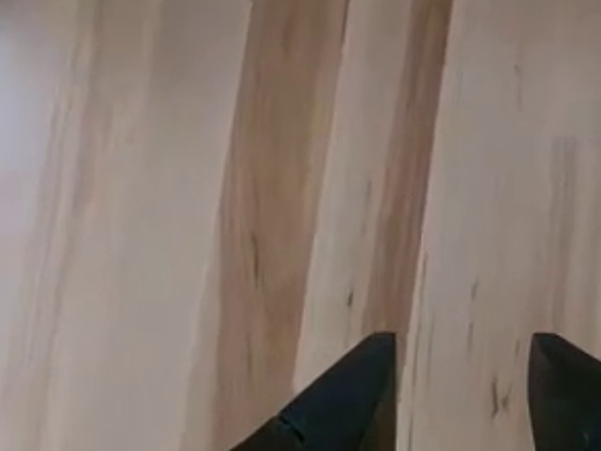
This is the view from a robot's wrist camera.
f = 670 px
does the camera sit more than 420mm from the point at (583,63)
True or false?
false
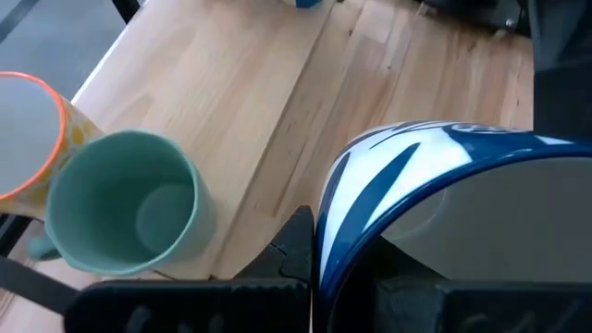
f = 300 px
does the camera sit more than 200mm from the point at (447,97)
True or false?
true
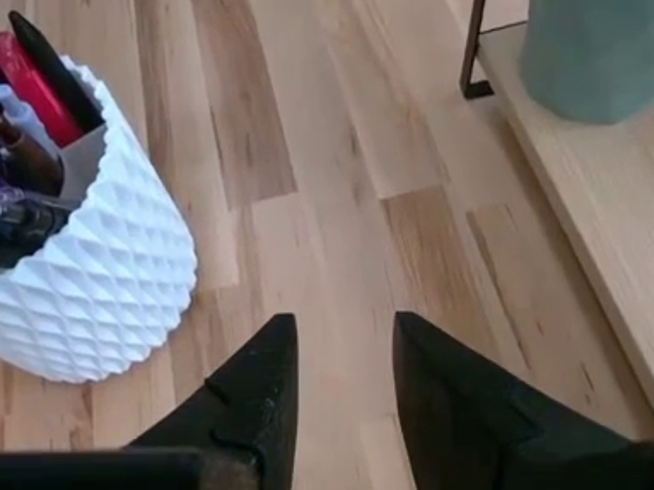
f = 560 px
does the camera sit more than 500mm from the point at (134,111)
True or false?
false
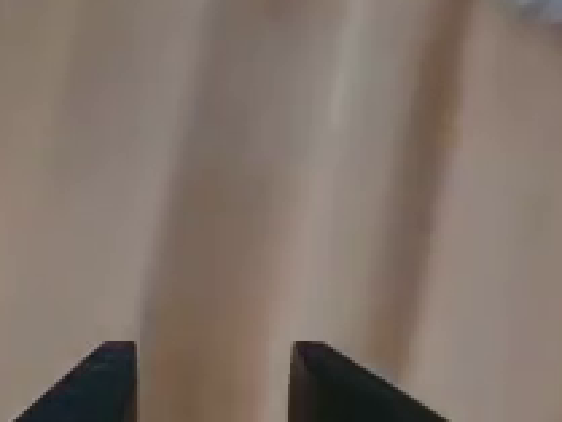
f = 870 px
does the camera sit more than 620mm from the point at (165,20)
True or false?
false
